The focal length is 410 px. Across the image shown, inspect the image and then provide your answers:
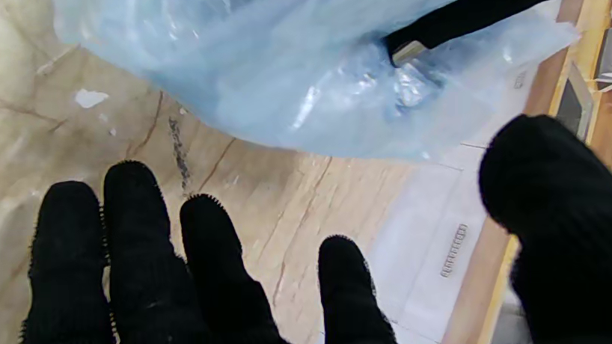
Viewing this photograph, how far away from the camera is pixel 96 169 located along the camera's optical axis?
153 mm

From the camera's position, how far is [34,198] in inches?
5.30

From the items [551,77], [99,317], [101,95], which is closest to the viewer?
[99,317]

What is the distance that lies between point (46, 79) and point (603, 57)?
2.675ft

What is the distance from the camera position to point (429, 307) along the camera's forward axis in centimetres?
48.9

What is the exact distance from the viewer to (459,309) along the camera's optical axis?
1.582 ft

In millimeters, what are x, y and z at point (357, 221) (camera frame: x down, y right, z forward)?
(55, 56, 459)

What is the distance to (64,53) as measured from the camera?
0.430 feet

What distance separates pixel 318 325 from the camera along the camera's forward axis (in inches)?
17.76

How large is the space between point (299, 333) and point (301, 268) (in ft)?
0.29

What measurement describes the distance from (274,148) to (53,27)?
6.26 inches

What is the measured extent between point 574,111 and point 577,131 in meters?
0.05

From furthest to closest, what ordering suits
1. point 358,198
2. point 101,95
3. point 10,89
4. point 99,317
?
point 358,198 → point 101,95 → point 10,89 → point 99,317

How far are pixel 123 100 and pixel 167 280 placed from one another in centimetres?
9.5

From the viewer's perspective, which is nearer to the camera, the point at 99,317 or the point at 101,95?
the point at 99,317

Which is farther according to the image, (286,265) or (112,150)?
(286,265)

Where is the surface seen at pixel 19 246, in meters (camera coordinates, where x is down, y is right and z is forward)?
(0.026, -0.101, 0.134)

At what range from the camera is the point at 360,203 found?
45.2cm

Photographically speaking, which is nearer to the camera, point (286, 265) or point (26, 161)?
point (26, 161)

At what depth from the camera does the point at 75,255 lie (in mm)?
91

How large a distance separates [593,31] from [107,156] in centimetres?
86.2

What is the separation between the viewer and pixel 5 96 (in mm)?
118

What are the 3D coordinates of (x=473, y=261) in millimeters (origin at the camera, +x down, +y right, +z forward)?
(108, 200, 517)
